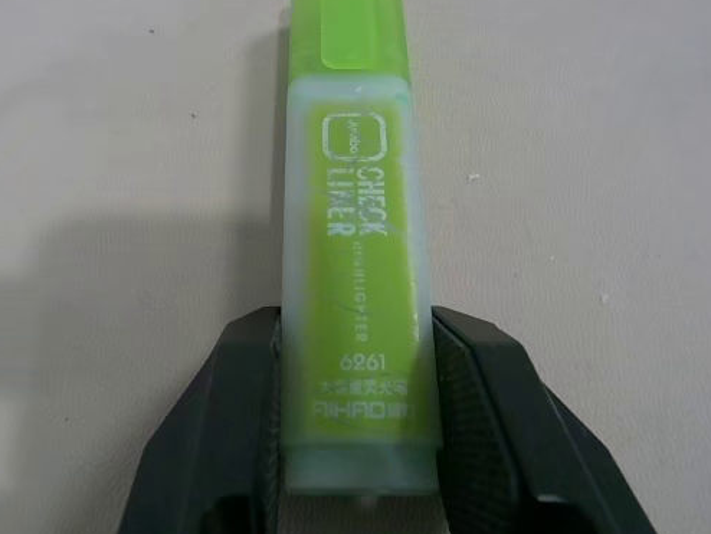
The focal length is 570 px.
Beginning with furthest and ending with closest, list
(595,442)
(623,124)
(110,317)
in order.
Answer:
(623,124)
(110,317)
(595,442)

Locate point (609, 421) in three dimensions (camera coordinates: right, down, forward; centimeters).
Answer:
(4.3, 2.6, 9.8)

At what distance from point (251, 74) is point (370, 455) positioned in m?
0.084

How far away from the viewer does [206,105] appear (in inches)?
4.73

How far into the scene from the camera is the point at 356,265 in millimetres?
92

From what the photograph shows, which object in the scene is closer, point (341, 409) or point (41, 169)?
point (341, 409)

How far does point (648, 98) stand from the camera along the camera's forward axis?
133 mm

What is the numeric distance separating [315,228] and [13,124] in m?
0.077

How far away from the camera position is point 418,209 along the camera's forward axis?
0.330 feet

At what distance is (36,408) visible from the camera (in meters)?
0.093

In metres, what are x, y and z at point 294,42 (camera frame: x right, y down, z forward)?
(-0.013, -0.047, 0.120)

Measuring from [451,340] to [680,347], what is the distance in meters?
0.052

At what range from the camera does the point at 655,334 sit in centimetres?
10.7

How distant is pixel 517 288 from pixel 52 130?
0.335 feet

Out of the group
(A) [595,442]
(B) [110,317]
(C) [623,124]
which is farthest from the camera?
(C) [623,124]

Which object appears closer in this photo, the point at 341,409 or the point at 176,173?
the point at 341,409

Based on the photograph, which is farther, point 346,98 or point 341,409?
point 346,98

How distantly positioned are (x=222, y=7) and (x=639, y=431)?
124mm

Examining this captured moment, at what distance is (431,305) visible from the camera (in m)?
0.093

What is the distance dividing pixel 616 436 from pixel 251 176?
8.0 cm

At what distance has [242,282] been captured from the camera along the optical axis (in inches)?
3.89

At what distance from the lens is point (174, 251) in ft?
0.345

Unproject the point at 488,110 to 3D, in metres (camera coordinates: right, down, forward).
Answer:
(0.027, -0.032, 0.121)
